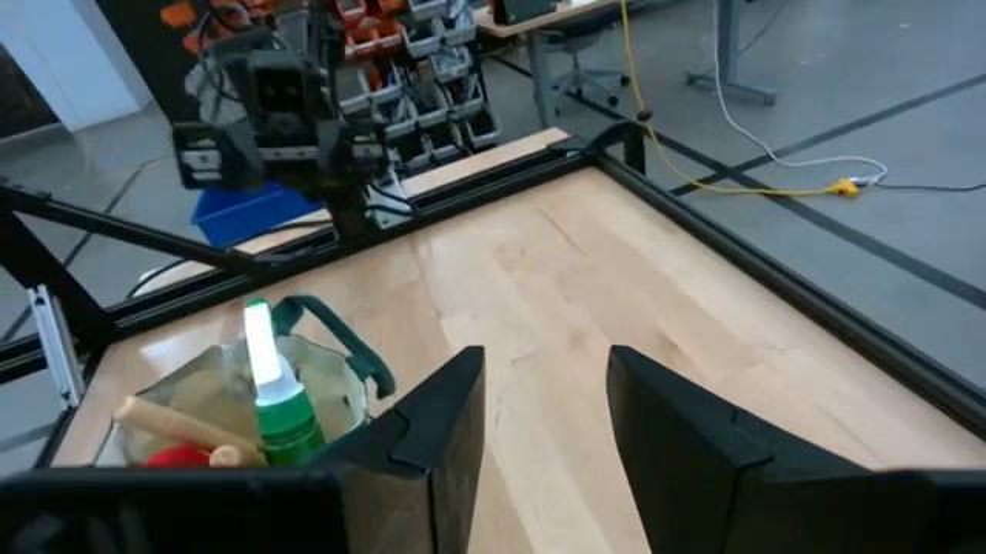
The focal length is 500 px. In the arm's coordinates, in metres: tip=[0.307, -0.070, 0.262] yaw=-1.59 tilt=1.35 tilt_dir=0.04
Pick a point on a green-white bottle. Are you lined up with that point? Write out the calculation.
Green-white bottle: pixel (275, 403)
Spot straight below the gripper: below the picture
Offset right in the picture ≈ -0.164 m
Offset up in the picture ≈ 0.111 m
Picture right, in the arm's axes = (cos(yaw), sin(yaw)) = (cos(-1.59), sin(-1.59)) = (-0.019, -1.000)
Picture up, in the arm's axes = (-sin(yaw), cos(yaw)) = (1.000, -0.019)
Move = offset right × picture right + offset up × picture up = -0.164 × (-0.019, -1.000) + 0.111 × (1.000, -0.019) = (0.114, 0.162) m
Target = tip + move = (0.307, -0.070) + (0.114, 0.162) = (0.421, 0.092) m
Distance to move = √(0.114² + 0.162²) = 0.198 m
Lined up (within 0.02 m)? 0.198 ≥ 0.02, so no
